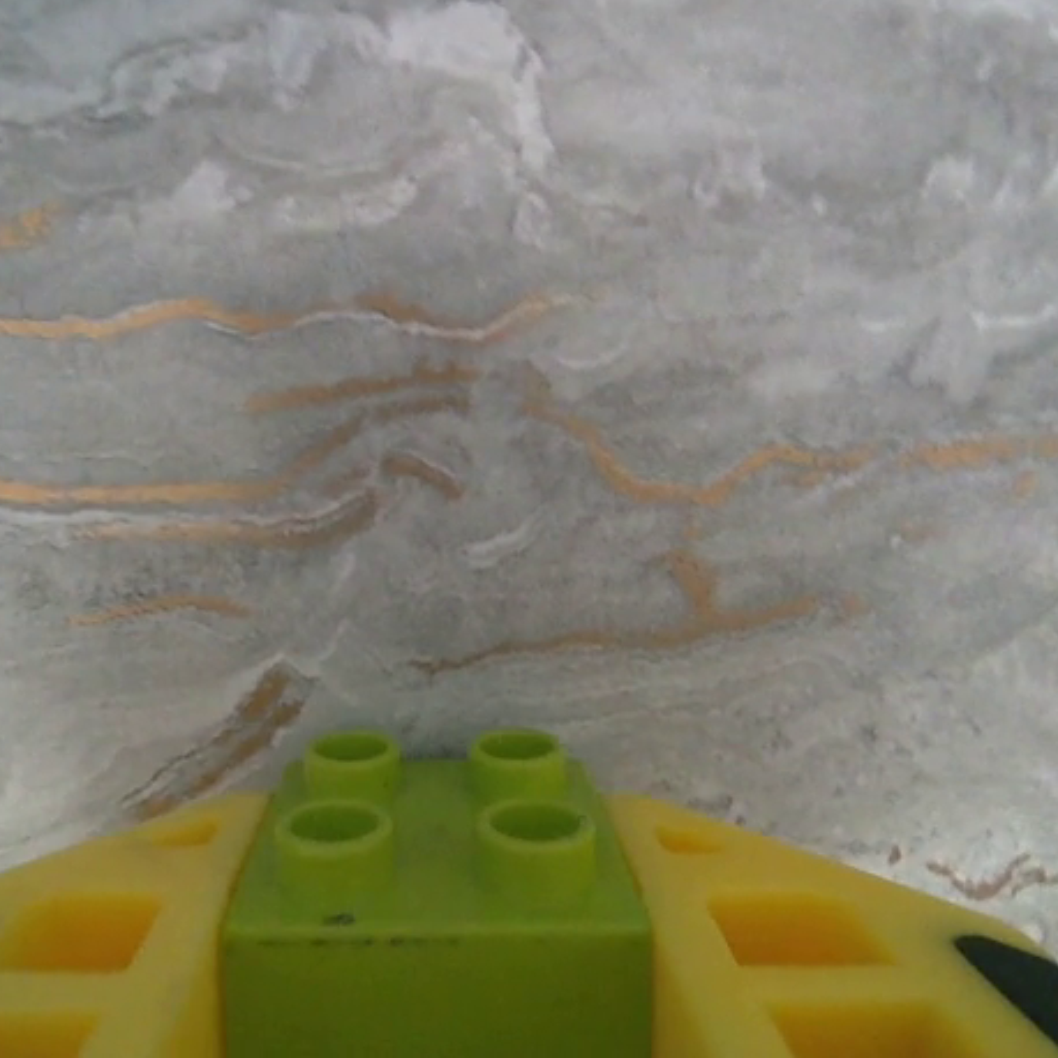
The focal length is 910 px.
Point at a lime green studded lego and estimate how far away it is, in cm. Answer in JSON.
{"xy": [460, 897], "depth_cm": 7.2}
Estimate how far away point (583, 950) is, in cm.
6.8
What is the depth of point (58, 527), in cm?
9.0
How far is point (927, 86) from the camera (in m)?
0.09
